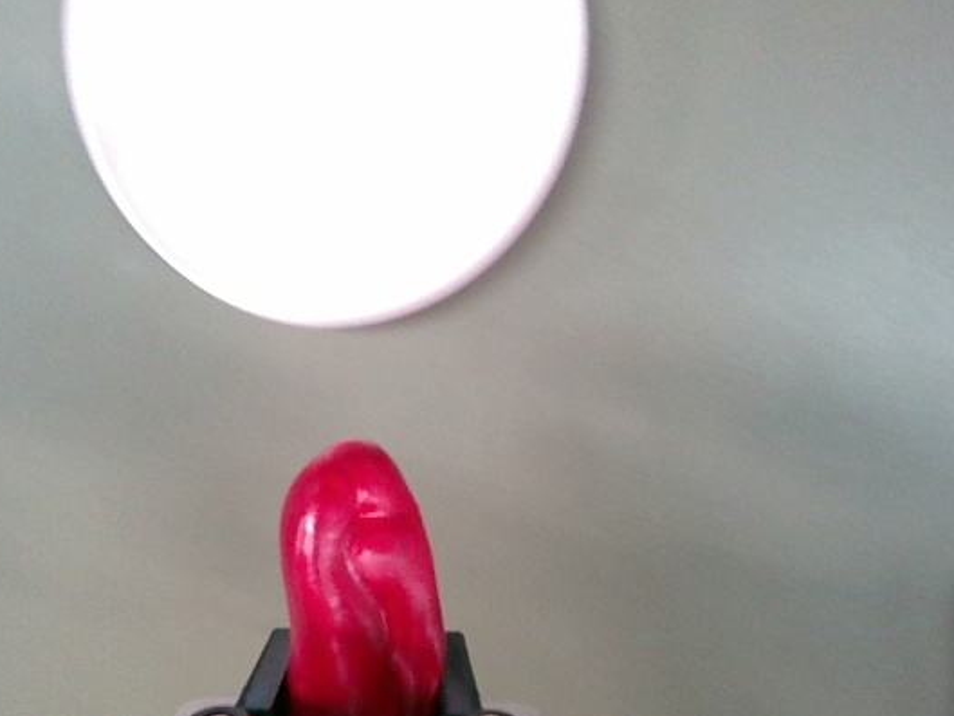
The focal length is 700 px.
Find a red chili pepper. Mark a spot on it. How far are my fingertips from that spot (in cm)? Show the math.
Where the fingertips would meet: pixel (367, 697), depth ≈ 16.4 cm
Red chili pepper: pixel (366, 633), depth ≈ 12.3 cm
Ahead = object depth − fingertip depth = 12.3 − 16.4 = -4.1 cm
Right of the fingertips ≈ 0.2 cm
Down from the fingertips ≈ -2.7 cm
Total distance = √(ahead² + right² + down²) = √((-4.1)² + 0.2² + (-2.7)²) = 4.9 cm
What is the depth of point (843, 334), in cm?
28.2
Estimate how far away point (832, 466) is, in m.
0.295
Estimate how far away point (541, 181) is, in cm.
25.9
